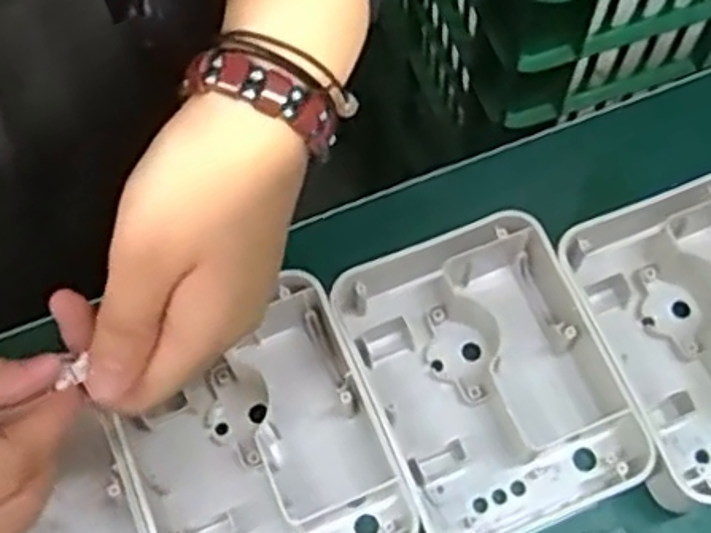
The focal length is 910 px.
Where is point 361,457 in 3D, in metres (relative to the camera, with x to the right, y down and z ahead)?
(0.003, 0.083, 0.397)

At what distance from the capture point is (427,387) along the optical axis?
406mm

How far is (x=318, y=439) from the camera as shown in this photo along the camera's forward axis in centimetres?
40.1

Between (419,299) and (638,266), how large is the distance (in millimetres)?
106

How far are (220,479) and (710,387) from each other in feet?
0.713

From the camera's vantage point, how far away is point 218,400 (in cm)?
40.3

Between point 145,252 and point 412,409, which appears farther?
point 412,409

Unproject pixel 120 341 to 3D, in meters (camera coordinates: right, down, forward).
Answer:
(-0.071, 0.023, 0.281)

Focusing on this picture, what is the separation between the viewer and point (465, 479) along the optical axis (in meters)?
0.389

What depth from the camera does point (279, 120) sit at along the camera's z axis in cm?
28.2

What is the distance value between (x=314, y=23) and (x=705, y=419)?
0.780ft

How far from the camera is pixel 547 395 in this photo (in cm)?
40.5

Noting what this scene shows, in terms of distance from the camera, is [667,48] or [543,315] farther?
[667,48]

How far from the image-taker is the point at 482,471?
392 mm

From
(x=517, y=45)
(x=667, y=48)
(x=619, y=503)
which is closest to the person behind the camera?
(x=619, y=503)

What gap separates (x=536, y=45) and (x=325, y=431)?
0.233 metres

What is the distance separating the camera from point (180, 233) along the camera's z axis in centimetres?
27.6

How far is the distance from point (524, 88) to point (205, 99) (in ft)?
0.943

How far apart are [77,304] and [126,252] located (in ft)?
0.131

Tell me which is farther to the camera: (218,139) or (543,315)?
(543,315)

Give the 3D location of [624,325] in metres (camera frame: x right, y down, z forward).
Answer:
(0.122, 0.027, 0.408)

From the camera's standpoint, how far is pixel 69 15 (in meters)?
0.330

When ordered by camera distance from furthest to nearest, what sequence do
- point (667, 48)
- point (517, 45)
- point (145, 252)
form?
point (667, 48) > point (517, 45) > point (145, 252)
